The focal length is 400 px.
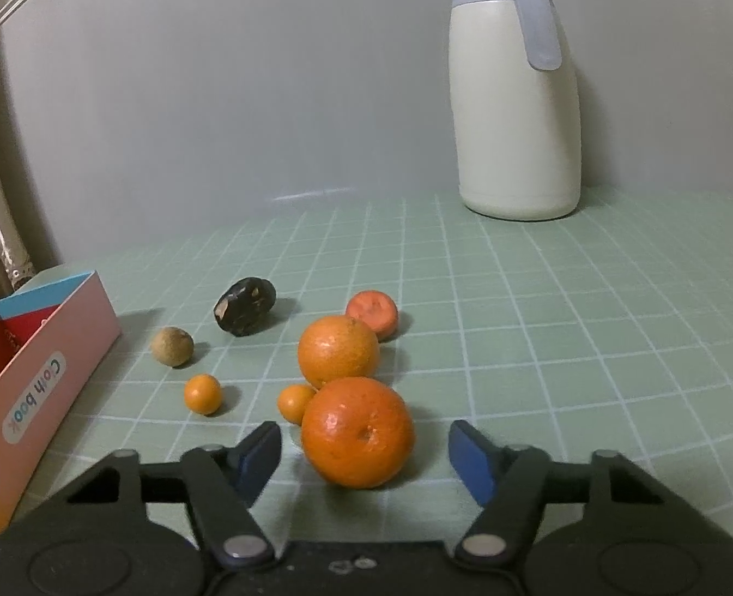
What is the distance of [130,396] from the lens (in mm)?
223

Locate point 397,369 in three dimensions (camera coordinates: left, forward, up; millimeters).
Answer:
(-16, 211, -37)

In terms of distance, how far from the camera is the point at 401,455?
0.456 feet

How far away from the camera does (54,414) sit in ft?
0.653

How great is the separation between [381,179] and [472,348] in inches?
12.95

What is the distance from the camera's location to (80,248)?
23.77 inches

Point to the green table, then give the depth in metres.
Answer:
(594, 345), 0.199 metres

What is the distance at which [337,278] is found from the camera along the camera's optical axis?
12.37 inches

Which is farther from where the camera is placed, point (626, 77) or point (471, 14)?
point (626, 77)

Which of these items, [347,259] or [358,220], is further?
[358,220]

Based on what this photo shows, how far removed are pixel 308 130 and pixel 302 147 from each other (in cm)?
2.4

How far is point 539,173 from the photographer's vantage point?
333mm

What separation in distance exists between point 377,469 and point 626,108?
1.665 ft

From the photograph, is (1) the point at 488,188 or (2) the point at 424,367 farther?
(1) the point at 488,188

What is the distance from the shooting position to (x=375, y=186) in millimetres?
496

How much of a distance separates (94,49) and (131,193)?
0.252 meters

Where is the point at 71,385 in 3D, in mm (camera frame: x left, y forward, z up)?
(205, 223, -55)

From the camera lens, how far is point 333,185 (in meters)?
0.503
